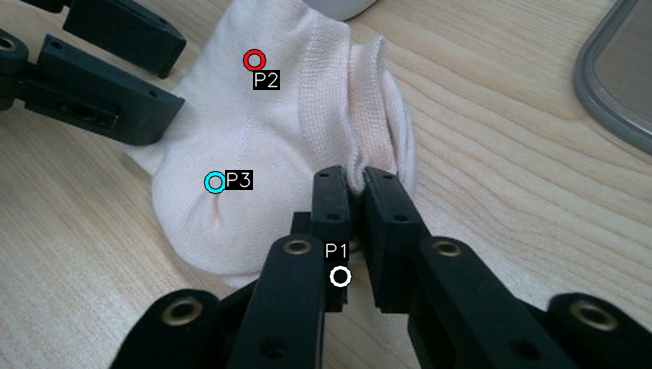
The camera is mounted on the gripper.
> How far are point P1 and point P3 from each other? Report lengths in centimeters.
4.9 centimeters.
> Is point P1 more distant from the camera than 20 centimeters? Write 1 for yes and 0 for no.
0
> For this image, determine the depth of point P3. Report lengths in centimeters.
9.9 centimeters.
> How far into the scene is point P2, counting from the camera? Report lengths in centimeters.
10.2 centimeters.
